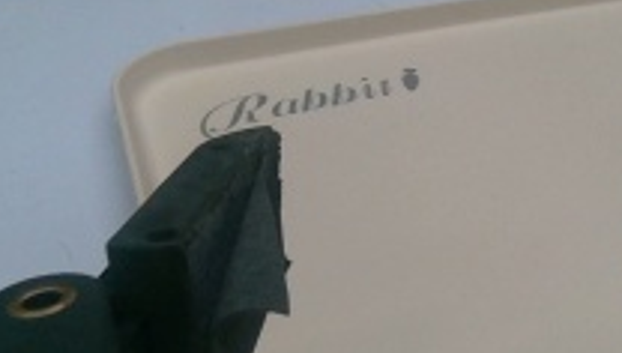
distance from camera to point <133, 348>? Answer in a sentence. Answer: Point <133, 348> lies at roughly 7.8 centimetres from the camera.
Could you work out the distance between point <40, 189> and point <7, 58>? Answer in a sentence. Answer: Measured point to point, point <40, 189> and point <7, 58> are 10.6 centimetres apart.
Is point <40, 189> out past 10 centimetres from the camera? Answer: Yep.
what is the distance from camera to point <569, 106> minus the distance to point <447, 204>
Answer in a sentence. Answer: The difference in camera distance, point <569, 106> minus point <447, 204>, is 4.7 centimetres.
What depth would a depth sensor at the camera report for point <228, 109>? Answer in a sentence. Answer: Point <228, 109> sits 28.5 centimetres from the camera.
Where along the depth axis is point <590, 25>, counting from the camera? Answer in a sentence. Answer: The range from the camera to point <590, 25> is 34.1 centimetres.
